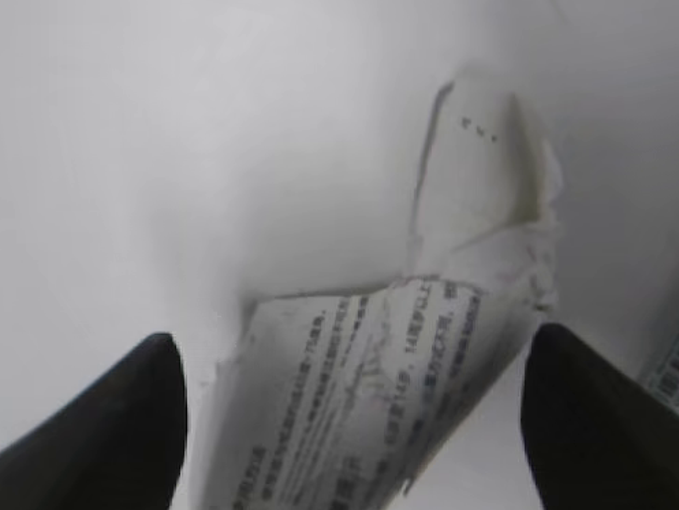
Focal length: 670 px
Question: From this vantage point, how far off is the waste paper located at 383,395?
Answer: Its depth is about 107 mm.

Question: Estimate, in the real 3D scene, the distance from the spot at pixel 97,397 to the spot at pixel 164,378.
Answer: The distance is about 14 mm.

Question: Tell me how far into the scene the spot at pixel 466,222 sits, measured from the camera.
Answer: I'd say 113 mm.

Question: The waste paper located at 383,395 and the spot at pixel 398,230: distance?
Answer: Estimated: 38 mm.

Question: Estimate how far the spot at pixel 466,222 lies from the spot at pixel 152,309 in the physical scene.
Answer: Approximately 69 mm.

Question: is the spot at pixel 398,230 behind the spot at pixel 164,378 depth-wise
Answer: Yep.

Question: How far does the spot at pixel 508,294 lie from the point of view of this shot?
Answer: The depth is 112 mm.

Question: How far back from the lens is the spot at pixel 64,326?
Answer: Looks like 144 mm.

